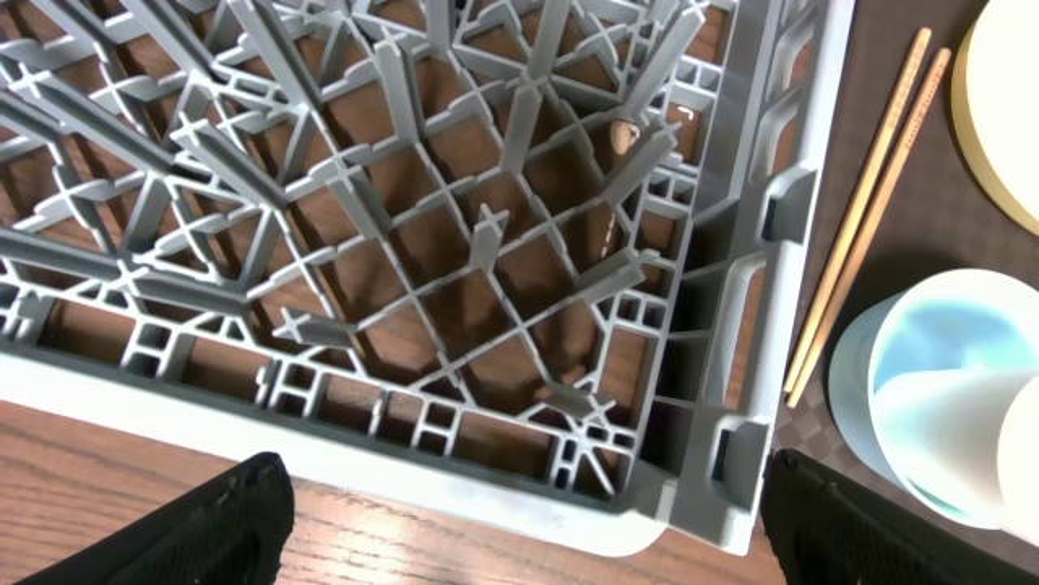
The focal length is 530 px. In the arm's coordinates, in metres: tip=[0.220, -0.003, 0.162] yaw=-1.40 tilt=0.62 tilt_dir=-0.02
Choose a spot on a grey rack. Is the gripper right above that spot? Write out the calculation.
Grey rack: pixel (734, 195)
Where the gripper would land: (476, 412)
Offset right in the image ≈ 0.114 m
Offset up in the image ≈ 0.101 m
Image right, in the arm's axes = (cos(yaw), sin(yaw)) = (cos(-1.40), sin(-1.40)) = (0.170, -0.985)
Image up, in the arm's axes = (-sin(yaw), cos(yaw)) = (0.985, 0.170)
Move = offset right × image right + offset up × image up = 0.114 × (0.170, -0.985) + 0.101 × (0.985, 0.170) = (0.119, -0.095) m
New position = tip + move = (0.220, -0.003) + (0.119, -0.095) = (0.339, -0.098) m
Distance to move = √(0.119² + (-0.095)²) = 0.152 m
Lined up (within 0.02 m)? 0.152 ≥ 0.02, so no
